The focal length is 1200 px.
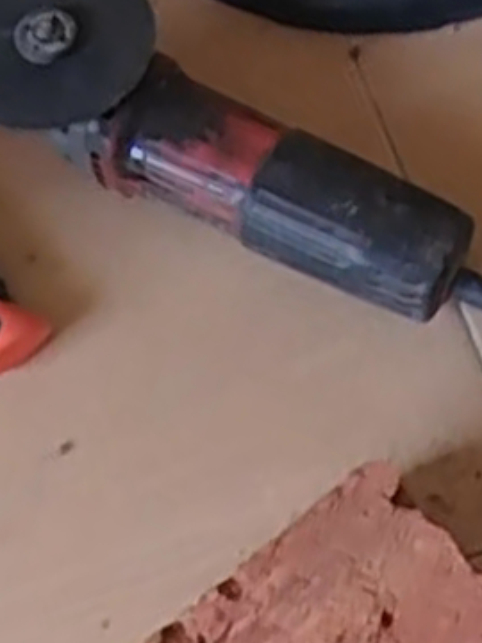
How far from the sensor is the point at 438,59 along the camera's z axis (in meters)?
0.650

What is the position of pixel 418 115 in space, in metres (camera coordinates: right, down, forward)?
(0.096, -0.112, 0.642)

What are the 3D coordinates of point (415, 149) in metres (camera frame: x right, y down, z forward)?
(0.094, -0.092, 0.638)

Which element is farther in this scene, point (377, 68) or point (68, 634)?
point (377, 68)

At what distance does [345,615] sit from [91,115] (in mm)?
254

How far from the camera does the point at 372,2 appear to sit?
654 mm

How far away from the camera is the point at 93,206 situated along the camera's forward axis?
61.9cm

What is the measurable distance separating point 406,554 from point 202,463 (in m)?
0.118

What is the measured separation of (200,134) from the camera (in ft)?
1.865

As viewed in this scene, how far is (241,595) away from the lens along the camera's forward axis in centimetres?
50.1

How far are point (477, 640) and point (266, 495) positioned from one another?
0.413ft

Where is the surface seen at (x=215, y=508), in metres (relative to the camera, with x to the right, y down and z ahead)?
(-0.011, 0.084, 0.568)

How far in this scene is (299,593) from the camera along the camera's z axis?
49.8 centimetres

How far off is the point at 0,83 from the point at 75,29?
43 mm

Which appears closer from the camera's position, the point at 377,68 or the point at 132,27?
the point at 132,27

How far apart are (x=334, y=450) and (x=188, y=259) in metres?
0.119

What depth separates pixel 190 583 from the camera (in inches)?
21.93

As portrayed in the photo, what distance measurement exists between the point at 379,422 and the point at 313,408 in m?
0.032

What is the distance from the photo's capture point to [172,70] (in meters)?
0.586

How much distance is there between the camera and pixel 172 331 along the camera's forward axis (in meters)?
0.592
